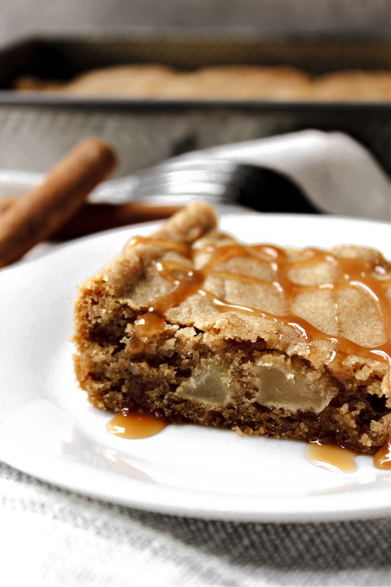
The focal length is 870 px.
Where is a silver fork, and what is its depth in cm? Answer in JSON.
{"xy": [188, 180], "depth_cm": 39.2}
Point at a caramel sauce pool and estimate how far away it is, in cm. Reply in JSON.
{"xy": [135, 425], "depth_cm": 25.8}
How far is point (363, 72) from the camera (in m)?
0.52
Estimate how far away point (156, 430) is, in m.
0.26
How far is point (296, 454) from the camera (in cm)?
24.8
